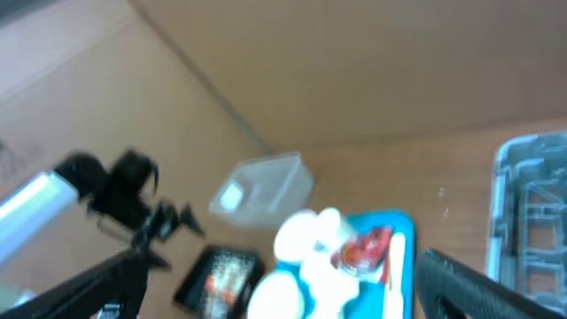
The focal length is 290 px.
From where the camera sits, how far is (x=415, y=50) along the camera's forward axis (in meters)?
0.527

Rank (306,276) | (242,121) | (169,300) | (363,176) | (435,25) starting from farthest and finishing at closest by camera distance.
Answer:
(242,121), (169,300), (363,176), (306,276), (435,25)

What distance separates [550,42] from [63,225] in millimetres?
1086

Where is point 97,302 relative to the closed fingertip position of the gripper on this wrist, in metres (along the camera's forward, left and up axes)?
(-0.025, 0.045, -0.001)

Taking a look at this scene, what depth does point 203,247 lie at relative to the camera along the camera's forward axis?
0.909m

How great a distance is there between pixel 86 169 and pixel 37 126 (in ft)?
1.379

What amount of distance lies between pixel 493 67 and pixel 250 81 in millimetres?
576

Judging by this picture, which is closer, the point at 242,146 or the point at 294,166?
the point at 294,166

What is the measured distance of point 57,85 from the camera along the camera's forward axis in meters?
0.729

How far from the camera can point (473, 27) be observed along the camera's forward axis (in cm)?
45.2

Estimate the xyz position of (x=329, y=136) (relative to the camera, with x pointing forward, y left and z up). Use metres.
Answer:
(0.851, -0.142, 0.063)

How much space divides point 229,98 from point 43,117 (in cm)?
49.9

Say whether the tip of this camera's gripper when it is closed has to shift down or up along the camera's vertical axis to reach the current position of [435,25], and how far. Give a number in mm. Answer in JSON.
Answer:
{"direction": "up", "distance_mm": 258}

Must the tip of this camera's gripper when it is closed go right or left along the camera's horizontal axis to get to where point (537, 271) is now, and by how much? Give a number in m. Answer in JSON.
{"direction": "right", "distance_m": 0.314}

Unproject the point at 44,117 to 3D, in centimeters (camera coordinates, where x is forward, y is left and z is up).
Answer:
(71.7, 59.6, 10.3)

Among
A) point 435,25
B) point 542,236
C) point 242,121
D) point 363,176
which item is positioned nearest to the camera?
point 542,236

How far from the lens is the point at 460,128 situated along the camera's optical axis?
60.6 cm

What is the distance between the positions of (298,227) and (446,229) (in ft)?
0.989

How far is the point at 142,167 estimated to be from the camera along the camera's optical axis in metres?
0.514

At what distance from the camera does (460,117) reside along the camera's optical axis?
587 mm

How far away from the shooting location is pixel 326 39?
1.979 feet

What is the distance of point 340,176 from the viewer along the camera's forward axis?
74.4cm

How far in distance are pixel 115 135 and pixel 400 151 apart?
2.496ft

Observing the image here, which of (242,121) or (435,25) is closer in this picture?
(435,25)

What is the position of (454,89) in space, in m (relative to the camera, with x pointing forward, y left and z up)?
(0.548, -0.333, 0.133)

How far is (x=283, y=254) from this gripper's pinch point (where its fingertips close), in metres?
0.555

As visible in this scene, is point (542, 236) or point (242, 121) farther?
point (242, 121)
